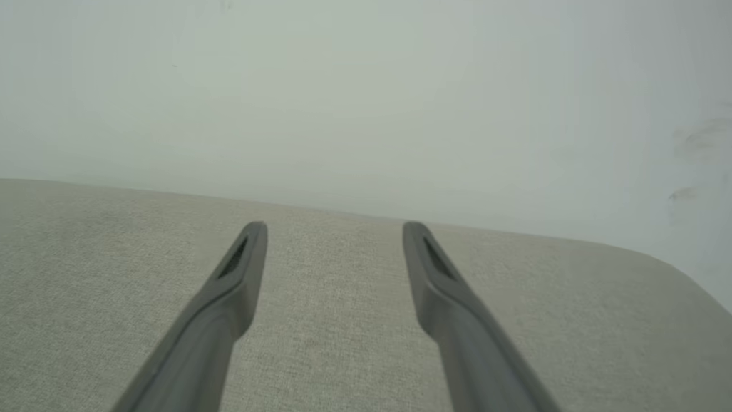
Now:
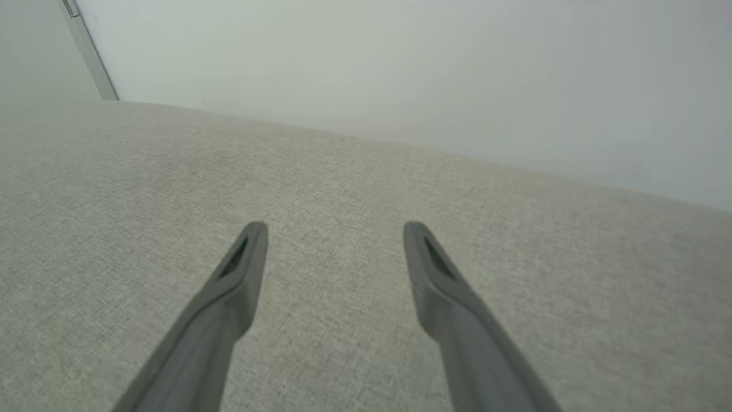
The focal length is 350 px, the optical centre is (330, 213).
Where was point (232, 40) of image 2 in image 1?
[105, 128]
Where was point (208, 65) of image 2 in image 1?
[83, 146]
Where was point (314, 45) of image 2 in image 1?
[175, 133]
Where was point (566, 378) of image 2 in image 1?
[287, 287]
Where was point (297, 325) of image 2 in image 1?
[166, 288]
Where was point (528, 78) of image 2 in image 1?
[315, 155]
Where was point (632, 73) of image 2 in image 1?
[367, 151]
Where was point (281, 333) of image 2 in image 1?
[157, 292]
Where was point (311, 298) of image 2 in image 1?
[174, 277]
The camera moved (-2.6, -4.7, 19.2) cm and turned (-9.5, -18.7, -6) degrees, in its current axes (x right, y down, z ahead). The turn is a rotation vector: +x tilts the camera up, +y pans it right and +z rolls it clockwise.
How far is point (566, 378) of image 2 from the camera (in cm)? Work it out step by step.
Match in image 1: (287, 287)
Lens distortion: small
Corrected for the turn = (287, 287) rotated by (9.5, 18.7, 6) degrees = (398, 229)
Parallax in x = 398 - 566 = -168 px
Pixels from centre = 398 - 330 = 68 px
Depth = (focal length * move right - pixels from centre * move ahead) / parallax = (350 * (-2.6) - 68 * 19.2) / (-168) = (-910 - 1305.6) / (-168) = -2215.6 / (-168) = 13.2 cm
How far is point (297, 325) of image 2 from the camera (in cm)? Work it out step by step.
Match in image 1: (166, 288)
Lens distortion: small
Corrected for the turn = (166, 288) rotated by (9.5, 18.7, 6) degrees = (289, 215)
Parallax in y = 215 - 325 = -110 px
Pixels from centre = 215 - 213 = 2 px
Depth = (focal length * move down - pixels from centre * move ahead) / parallax = (350 * (-4.7) - 2 * 19.2) / (-110) = (-1645 - 38.4) / (-110) = -1683.4 / (-110) = 15.3 cm
